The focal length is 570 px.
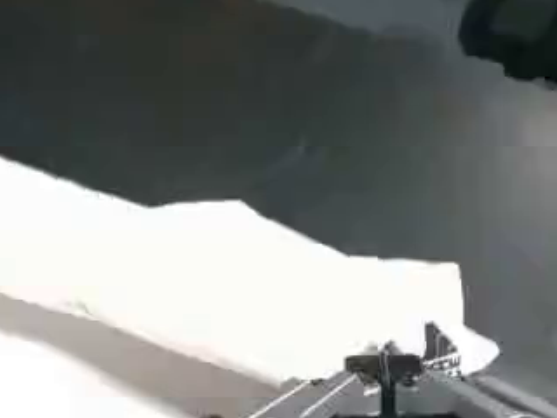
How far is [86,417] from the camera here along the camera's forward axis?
0.251m

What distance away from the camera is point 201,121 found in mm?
433

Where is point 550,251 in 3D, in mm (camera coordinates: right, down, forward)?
(175, 27, 344)

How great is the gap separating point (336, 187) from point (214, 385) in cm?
16.6

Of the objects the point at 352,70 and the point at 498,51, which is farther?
the point at 498,51

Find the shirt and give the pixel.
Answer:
[143, 281]

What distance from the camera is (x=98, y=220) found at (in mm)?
310

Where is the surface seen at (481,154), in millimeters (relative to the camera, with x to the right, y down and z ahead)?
(156, -42, 420)

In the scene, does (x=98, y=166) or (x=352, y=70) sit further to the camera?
(x=352, y=70)

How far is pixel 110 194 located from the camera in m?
0.367

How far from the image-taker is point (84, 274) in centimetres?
28.0

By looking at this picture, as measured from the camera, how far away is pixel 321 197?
0.374 meters

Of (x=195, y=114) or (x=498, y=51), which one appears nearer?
(x=195, y=114)

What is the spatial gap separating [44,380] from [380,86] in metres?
0.349

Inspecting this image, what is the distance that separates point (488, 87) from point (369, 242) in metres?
0.243

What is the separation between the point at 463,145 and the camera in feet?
1.406

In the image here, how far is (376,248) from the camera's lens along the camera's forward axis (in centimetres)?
34.1

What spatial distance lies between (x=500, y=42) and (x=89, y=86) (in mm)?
1248
